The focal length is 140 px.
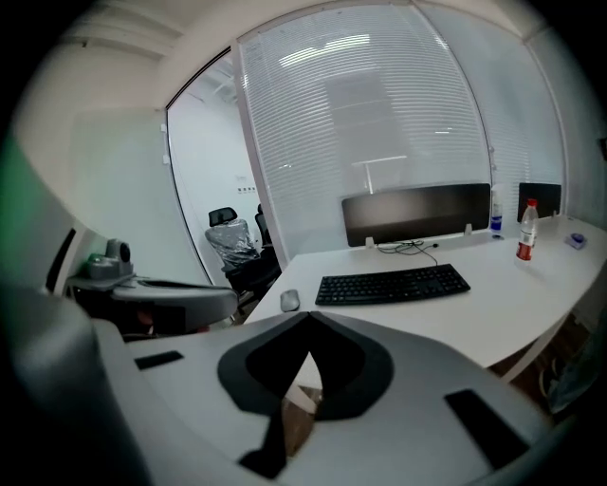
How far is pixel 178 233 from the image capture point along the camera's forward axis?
101.8 cm

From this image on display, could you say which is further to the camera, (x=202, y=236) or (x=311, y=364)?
(x=202, y=236)

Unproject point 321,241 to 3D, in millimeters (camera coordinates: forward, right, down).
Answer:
(771, 78, -6)

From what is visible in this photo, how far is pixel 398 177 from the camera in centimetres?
55.6

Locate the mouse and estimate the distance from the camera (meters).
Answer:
(289, 301), 0.416 meters

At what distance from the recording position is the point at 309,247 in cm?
80.2

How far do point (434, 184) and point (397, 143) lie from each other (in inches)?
10.11

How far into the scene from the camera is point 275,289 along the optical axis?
530 millimetres

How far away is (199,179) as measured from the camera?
1478mm

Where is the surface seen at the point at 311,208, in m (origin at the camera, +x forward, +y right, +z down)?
(0.728, 0.026, -0.178)

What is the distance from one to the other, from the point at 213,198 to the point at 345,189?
1.798 meters

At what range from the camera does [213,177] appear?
66.47 inches

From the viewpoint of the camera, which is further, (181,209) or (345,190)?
(181,209)

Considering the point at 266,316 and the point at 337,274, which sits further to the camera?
the point at 337,274

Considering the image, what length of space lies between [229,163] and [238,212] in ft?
2.707

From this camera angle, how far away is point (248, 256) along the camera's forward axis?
159.9cm

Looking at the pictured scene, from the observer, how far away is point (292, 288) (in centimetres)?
51.0

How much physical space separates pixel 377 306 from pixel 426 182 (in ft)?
1.996
